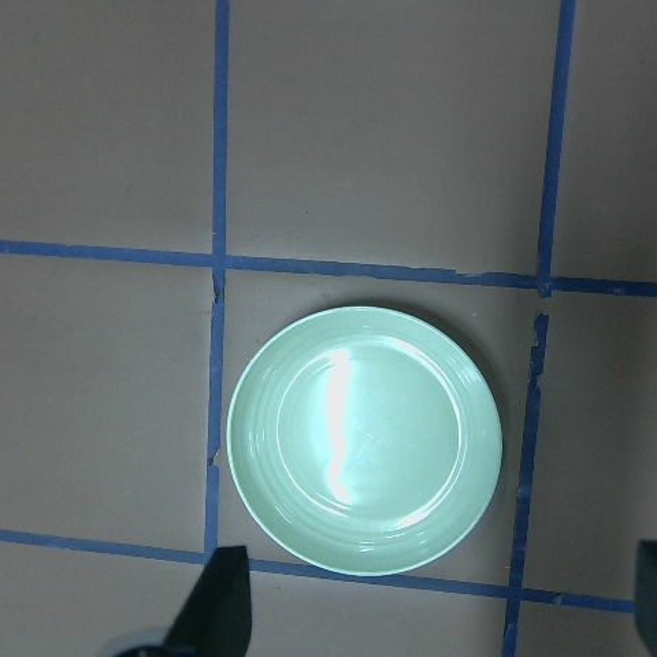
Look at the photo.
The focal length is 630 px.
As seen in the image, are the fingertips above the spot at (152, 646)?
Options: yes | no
yes
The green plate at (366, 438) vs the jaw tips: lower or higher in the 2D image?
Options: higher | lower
higher
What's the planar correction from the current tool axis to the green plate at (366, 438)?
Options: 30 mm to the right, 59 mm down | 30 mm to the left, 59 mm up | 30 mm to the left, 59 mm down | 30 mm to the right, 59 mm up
30 mm to the left, 59 mm down
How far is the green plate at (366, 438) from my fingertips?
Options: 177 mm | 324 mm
324 mm
